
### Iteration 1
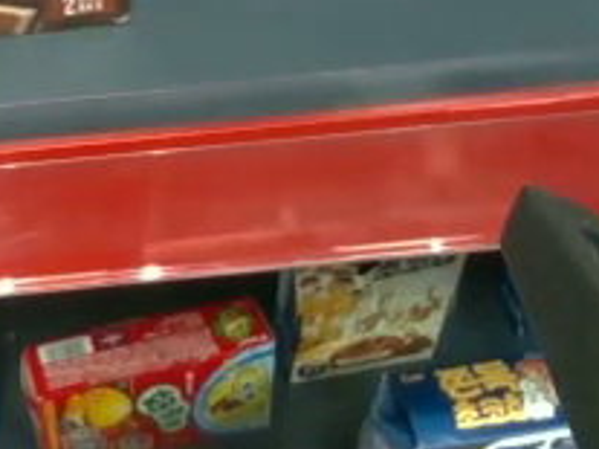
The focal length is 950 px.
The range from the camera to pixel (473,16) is 10.4 inches.

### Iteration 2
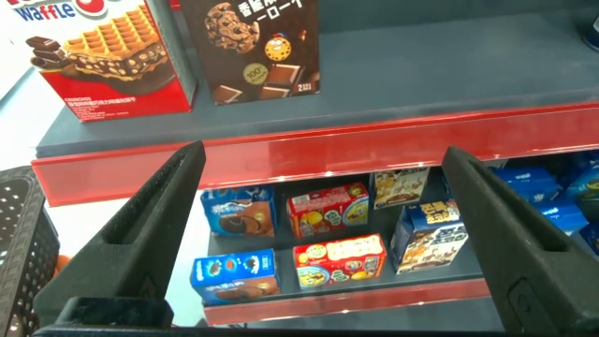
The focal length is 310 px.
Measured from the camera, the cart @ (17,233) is 9.8 inches away.
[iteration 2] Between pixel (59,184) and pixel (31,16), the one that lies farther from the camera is pixel (59,184).
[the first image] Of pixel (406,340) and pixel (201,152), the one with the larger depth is pixel (406,340).
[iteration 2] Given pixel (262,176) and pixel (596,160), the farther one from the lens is pixel (596,160).
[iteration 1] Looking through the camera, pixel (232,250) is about 9.6 inches away.
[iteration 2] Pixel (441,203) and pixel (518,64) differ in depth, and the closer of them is pixel (518,64).
